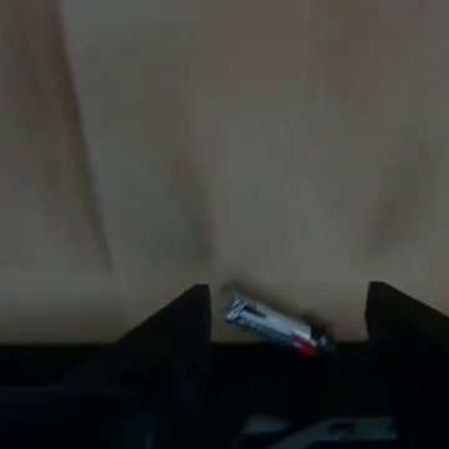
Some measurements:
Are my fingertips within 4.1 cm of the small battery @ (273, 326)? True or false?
True.

